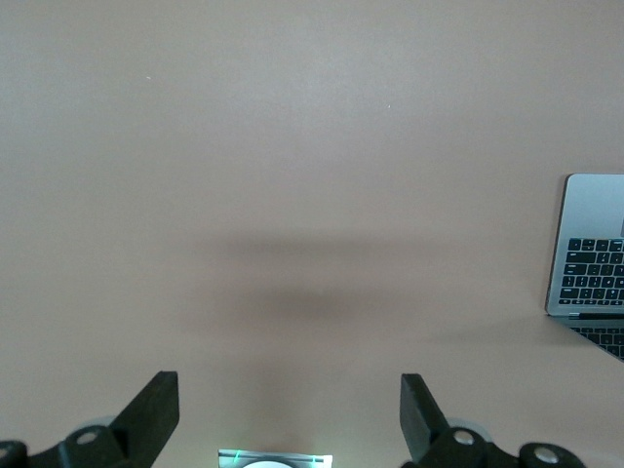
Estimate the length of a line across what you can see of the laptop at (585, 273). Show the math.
Physical size ≈ 23.7 cm
Edges: (585, 174), (585, 336)
Size in pixels = 336 − 174 = 162 px
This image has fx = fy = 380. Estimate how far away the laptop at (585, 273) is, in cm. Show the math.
Depth = focal length × physical size / size in pixels = 380 × 23.7 / 162 = 55.6 cm
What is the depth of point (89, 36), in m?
0.502
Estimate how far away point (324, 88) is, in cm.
50.6
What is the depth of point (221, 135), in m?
0.526
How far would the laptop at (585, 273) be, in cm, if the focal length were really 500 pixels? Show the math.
Depth = focal length × physical size / size in pixels = 500 × 23.7 / 162 = 73.1 cm
